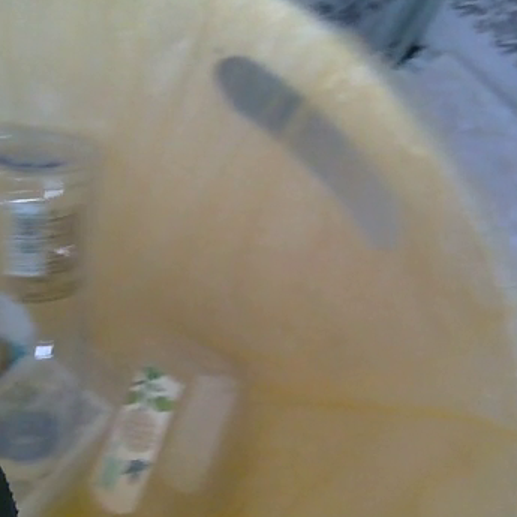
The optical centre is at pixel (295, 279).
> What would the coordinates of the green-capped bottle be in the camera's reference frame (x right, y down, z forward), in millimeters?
(-85, 113, 310)
